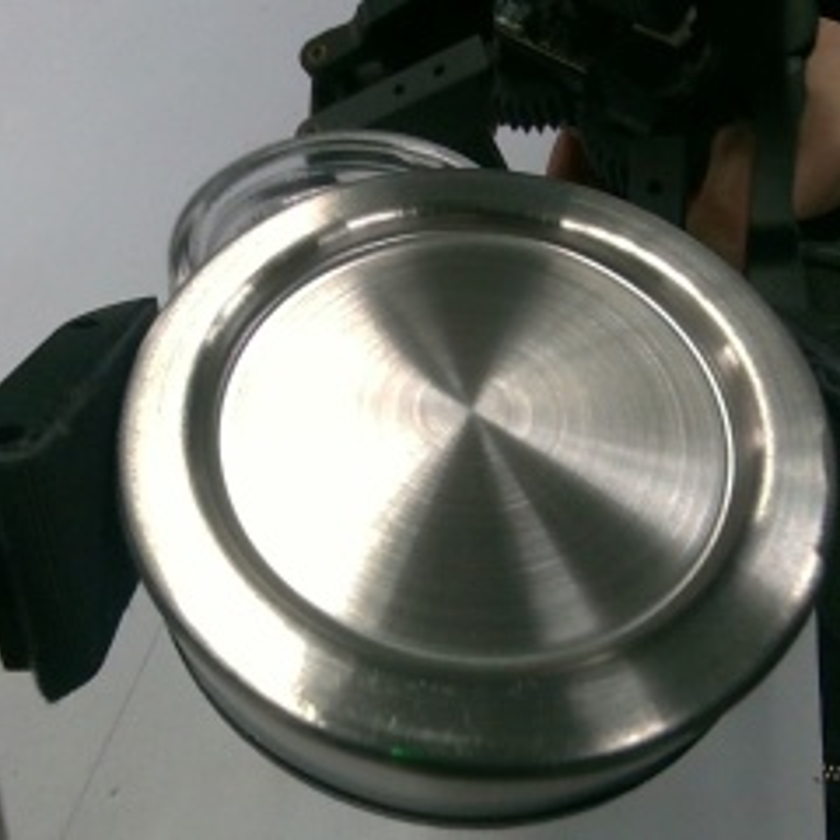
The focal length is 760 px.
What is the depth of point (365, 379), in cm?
8.5
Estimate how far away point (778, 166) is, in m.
0.157
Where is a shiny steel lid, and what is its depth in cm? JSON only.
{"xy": [474, 439], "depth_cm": 8.2}
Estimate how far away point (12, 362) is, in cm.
30.3
